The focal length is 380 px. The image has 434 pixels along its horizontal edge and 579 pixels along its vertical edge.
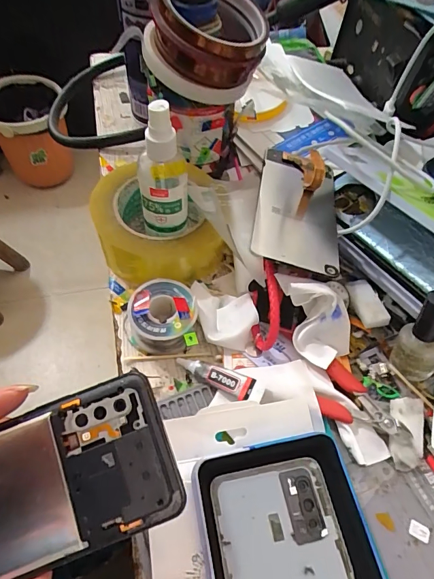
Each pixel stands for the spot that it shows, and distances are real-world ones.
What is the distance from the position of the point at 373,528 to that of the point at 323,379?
9.8 cm

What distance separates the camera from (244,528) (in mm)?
226

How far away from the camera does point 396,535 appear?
246 millimetres

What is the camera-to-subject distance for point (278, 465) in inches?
9.76

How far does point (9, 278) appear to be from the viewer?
1.19 meters

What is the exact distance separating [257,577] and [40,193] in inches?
59.51

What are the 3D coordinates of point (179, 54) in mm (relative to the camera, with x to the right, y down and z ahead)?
(-28, -179, 290)

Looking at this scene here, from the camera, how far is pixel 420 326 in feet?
0.90

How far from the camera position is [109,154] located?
1.431 ft

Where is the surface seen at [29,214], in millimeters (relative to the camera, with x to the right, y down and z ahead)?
(-639, -254, 1292)

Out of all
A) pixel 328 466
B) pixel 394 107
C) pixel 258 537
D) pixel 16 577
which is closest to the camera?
pixel 16 577

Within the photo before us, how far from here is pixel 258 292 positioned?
0.31m

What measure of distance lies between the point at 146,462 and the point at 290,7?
706 millimetres

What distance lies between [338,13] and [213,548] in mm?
828

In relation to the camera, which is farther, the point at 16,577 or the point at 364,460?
the point at 364,460

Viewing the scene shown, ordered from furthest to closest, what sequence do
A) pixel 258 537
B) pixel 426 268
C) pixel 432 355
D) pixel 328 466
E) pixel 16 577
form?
pixel 426 268
pixel 432 355
pixel 328 466
pixel 258 537
pixel 16 577

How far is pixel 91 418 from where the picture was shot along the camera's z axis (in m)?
0.20

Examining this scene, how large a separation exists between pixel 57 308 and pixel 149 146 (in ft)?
3.34

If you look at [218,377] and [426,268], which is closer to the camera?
[218,377]

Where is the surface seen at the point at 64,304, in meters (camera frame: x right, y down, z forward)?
(-0.471, 0.047, 1.173)

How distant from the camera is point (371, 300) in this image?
0.33 metres

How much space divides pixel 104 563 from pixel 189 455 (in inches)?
25.95

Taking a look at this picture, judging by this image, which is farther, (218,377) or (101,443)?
(218,377)
